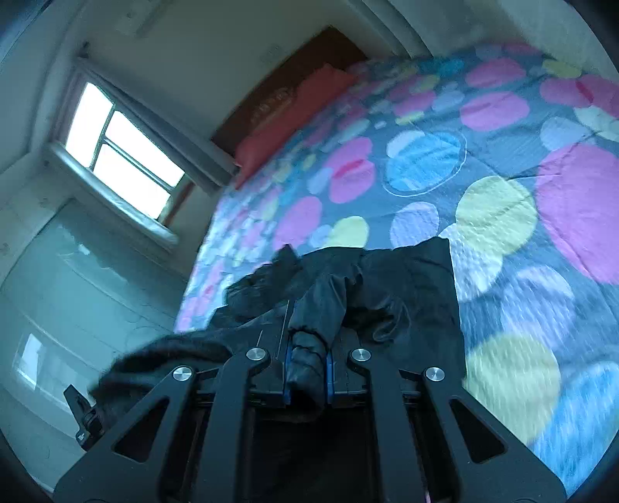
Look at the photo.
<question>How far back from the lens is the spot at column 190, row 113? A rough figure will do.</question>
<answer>around 1.4 m</answer>
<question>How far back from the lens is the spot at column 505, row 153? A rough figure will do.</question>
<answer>around 0.2 m</answer>
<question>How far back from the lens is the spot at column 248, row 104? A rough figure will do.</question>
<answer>around 1.4 m</answer>
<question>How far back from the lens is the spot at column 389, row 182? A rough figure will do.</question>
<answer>around 0.4 m</answer>
